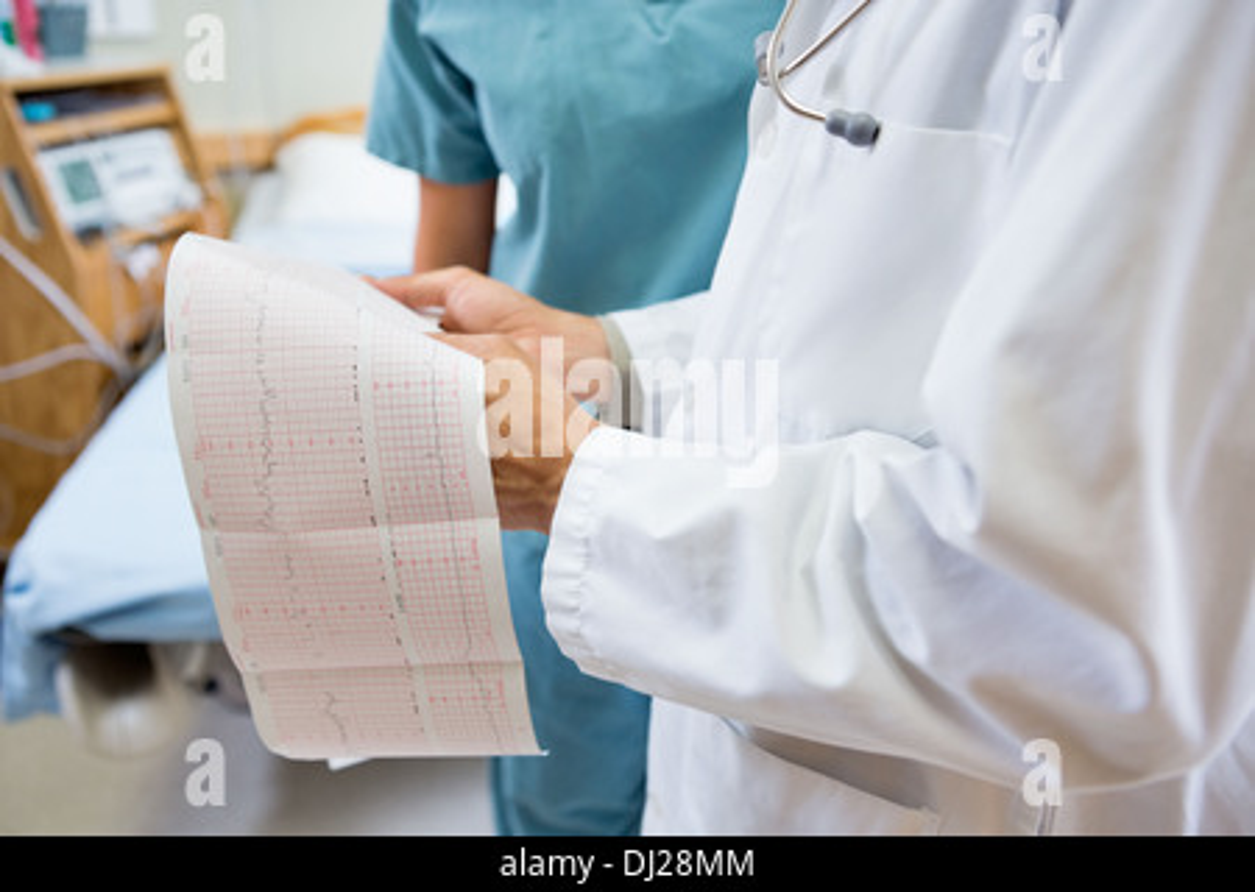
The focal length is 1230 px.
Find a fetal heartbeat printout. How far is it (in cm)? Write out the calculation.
Pixel: (341, 511)
Opposite edges: (246, 249), (430, 751)
Size in pixels = sqrt((430 - 246)^2 + (751 - 249)^2) = 535 px
Physical size: about 26.0 cm
Distance from the camera = focal length * physical size / size in pixels = 1230 * 26.0 / 535 = 59.8 cm
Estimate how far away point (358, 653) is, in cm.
63.2
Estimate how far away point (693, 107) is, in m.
0.870
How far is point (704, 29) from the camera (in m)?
0.855
